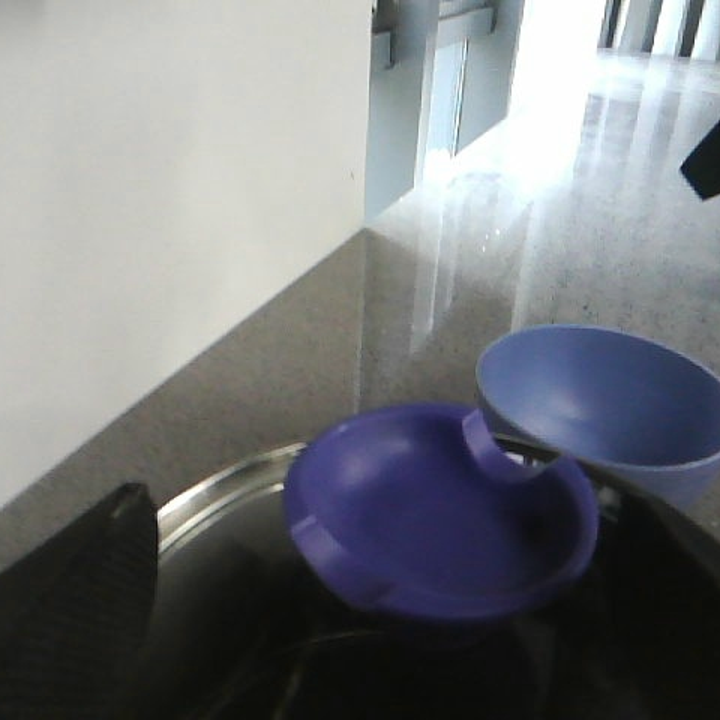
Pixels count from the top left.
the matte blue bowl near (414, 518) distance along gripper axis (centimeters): 3.1
